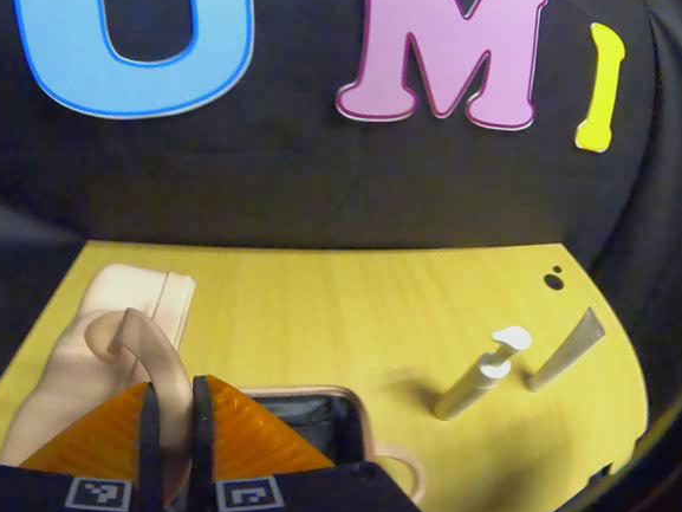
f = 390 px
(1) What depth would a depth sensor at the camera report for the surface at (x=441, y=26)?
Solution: approx. 16.7 inches
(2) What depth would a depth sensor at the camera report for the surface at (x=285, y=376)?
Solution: approx. 19.8 inches
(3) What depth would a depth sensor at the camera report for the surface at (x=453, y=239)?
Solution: approx. 28.5 inches
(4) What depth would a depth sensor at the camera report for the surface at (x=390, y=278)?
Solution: approx. 27.4 inches
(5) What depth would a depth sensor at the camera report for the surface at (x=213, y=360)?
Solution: approx. 19.6 inches
